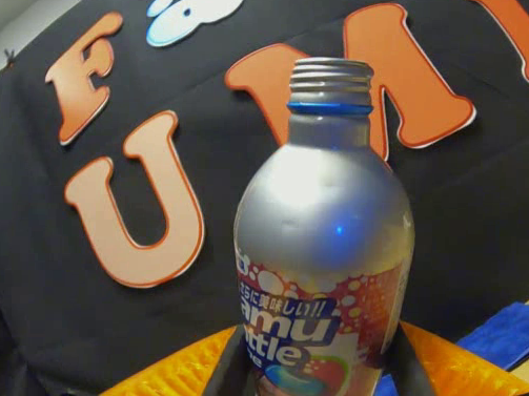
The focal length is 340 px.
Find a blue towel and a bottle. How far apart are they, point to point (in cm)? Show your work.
Blue towel: pixel (522, 328), depth ≈ 38.3 cm
Bottle: pixel (321, 215), depth ≈ 8.7 cm
Difference across the image ≈ 38.5 cm
Depth difference = 38.3 - 8.7 = 29.6 cm
Straight-line distance = sqrt(difference across the image^2 + depth difference^2) = sqrt(38.5^2 + 29.6^2) = 48.6 cm
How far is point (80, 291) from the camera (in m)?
0.493
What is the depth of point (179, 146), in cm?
53.2
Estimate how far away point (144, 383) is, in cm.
8.1
